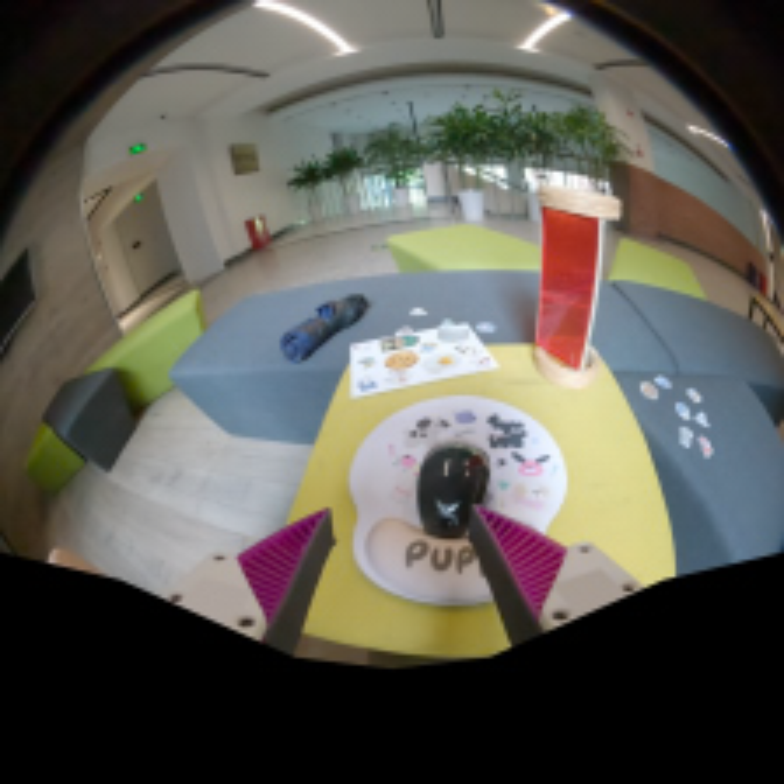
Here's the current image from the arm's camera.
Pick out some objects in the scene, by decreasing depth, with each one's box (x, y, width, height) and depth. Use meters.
- green potted plant: [287, 158, 39, 62]; 4.945 m
- green potted plant: [322, 147, 42, 67]; 4.700 m
- green potted plant: [364, 126, 60, 80]; 4.457 m
- red trash bin: [245, 217, 25, 31]; 4.265 m
- green bench: [385, 224, 154, 49]; 1.048 m
- blue folded umbrella: [280, 294, 88, 70]; 0.595 m
- black computer mouse: [416, 441, 74, 98]; 0.253 m

